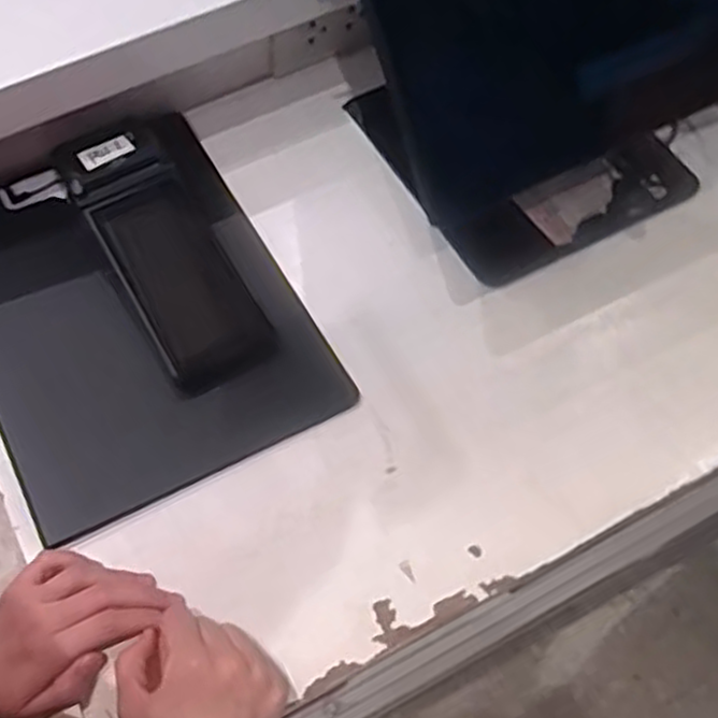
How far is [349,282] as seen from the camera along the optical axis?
24.96 inches

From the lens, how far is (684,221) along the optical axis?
2.257 feet

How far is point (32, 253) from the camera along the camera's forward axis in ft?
1.977

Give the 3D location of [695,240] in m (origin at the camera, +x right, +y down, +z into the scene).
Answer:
(0.256, -0.092, 0.683)

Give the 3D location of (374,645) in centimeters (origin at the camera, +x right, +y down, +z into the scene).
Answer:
(0.5, 17.7, 50.3)

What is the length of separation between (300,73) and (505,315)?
301 millimetres

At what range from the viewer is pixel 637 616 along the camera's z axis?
4.528 ft

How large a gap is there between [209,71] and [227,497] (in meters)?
0.371

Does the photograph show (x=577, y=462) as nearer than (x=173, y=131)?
Yes

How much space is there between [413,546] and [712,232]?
0.360 m

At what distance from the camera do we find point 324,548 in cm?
52.9

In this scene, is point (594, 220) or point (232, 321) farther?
point (594, 220)

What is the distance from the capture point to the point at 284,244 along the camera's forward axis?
0.648 metres

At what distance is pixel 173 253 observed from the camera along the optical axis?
0.593 metres

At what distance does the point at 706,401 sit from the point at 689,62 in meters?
0.229

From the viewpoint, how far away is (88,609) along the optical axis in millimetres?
469

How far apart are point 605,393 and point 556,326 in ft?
0.204

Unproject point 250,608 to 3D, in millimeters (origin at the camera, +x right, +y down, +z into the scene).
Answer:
(-72, 158, 504)

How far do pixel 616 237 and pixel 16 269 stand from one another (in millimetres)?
470

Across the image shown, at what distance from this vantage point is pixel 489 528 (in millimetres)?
547
